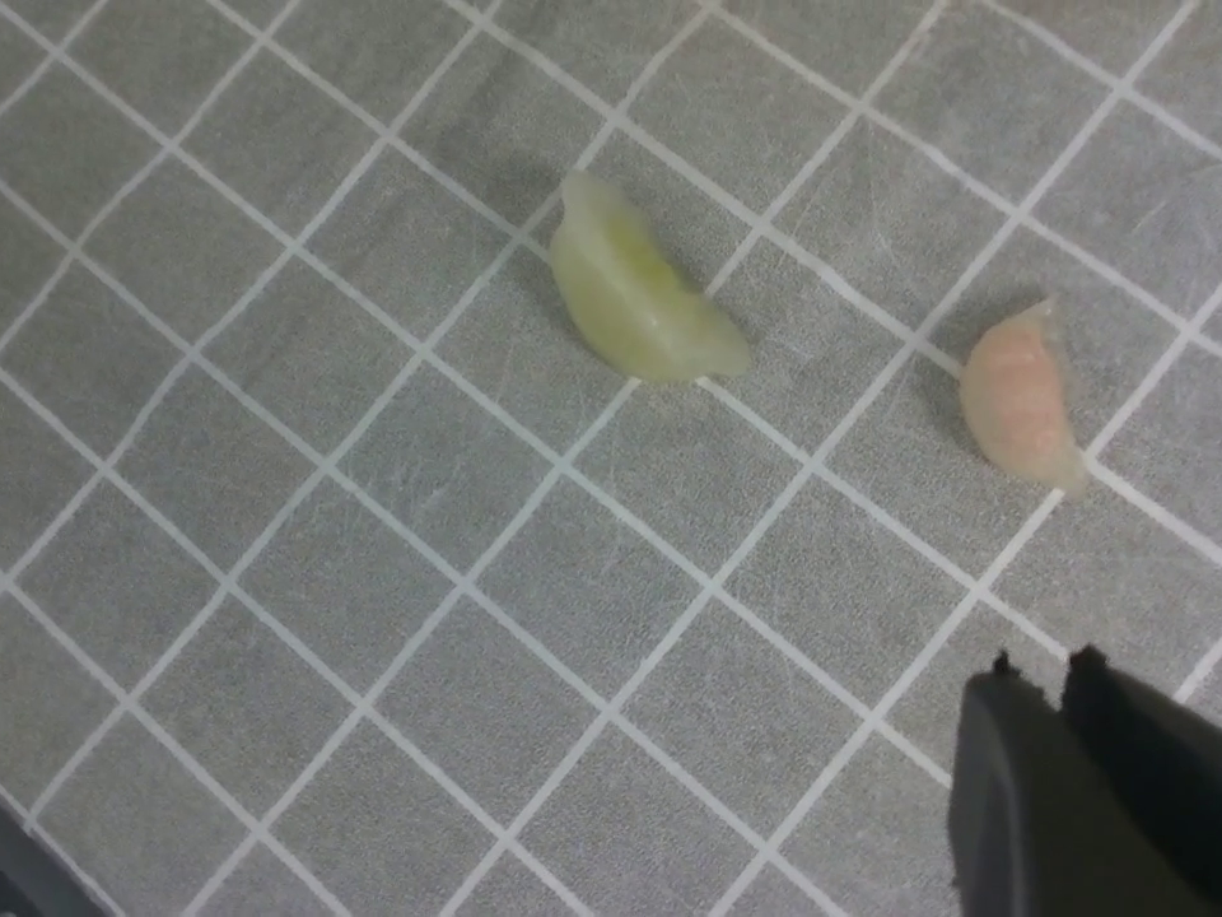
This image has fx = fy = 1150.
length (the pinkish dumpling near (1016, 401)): 4 centimeters
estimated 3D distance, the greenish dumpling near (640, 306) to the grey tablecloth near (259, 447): 11 centimeters
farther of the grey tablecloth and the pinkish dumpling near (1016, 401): the grey tablecloth
